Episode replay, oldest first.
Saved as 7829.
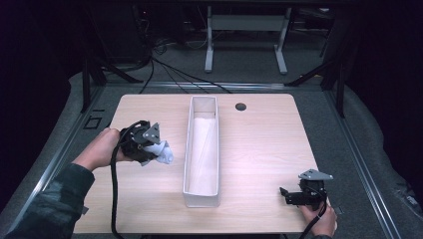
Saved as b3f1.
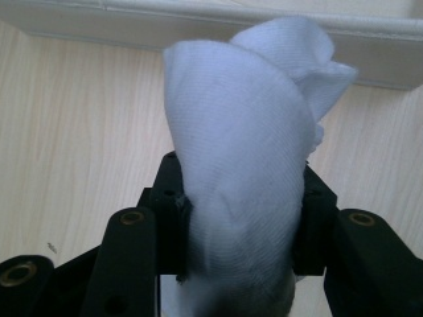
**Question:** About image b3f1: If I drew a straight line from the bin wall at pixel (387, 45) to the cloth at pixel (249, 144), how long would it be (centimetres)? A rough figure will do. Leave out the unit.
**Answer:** 13

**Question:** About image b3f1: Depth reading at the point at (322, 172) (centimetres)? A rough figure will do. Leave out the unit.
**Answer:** 25

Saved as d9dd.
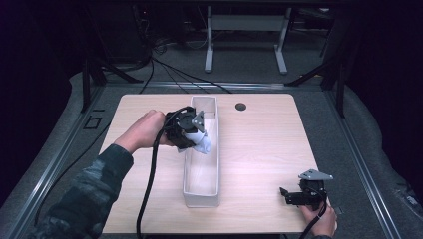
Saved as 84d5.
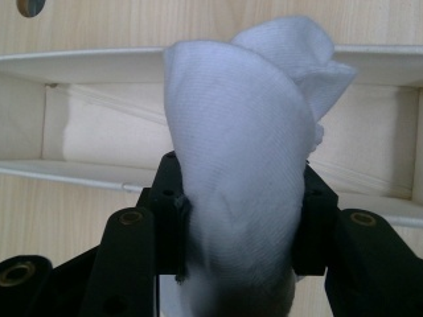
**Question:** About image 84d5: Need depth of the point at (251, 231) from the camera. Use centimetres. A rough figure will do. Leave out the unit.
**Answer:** 8

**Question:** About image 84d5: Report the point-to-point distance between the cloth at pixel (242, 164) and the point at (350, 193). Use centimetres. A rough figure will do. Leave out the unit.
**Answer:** 22

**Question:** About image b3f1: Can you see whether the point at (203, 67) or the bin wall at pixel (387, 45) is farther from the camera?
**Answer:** bin wall at pixel (387, 45)

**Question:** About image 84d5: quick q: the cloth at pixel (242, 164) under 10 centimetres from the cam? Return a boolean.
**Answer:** True

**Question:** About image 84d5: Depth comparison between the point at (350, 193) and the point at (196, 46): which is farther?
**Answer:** point at (350, 193)

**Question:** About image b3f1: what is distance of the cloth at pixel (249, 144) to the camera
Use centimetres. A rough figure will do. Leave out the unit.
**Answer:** 8

